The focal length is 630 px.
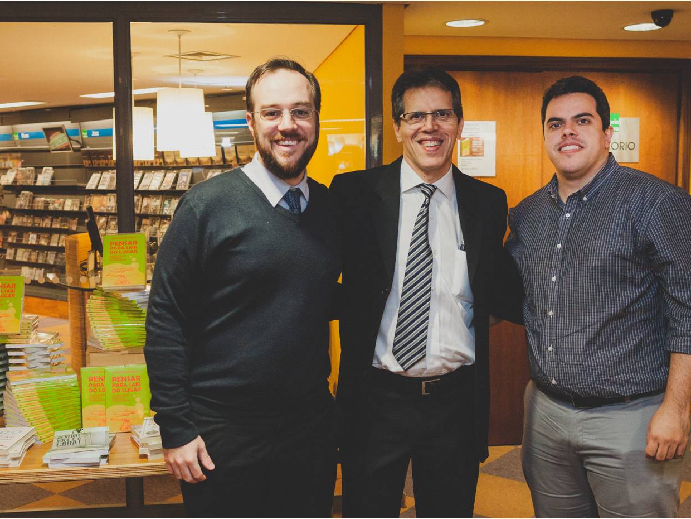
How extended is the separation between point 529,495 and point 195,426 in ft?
8.00

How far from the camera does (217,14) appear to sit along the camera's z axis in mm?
3094

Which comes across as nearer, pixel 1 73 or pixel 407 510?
pixel 407 510

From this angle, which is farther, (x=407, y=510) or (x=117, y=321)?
(x=407, y=510)

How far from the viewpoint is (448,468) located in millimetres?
2052

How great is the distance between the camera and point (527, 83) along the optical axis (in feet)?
14.0

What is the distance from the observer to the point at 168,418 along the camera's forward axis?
1.75 meters

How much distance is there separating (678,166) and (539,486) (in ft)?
10.5

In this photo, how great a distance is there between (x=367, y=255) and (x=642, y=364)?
912 millimetres

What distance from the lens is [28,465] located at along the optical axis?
90.0 inches

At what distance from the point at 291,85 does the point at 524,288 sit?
105 cm

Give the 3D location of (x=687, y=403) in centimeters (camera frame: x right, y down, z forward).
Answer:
(102, 43, 189)

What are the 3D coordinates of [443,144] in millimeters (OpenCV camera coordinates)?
(323, -379, 2077)

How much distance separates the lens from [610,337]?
1.96 meters

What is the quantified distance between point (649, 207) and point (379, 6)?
6.00 ft

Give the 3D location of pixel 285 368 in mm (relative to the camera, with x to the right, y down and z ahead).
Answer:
(-174, 315, 1819)

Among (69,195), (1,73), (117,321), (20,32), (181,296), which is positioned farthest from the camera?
(69,195)

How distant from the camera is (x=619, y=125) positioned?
4.41 metres

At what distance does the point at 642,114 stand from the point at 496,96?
1.06m

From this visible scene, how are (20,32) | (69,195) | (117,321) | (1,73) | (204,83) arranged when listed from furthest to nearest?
(69,195), (1,73), (204,83), (20,32), (117,321)

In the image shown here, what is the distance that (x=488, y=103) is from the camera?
425cm

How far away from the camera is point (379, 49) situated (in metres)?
3.19

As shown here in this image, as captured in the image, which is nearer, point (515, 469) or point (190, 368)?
point (190, 368)
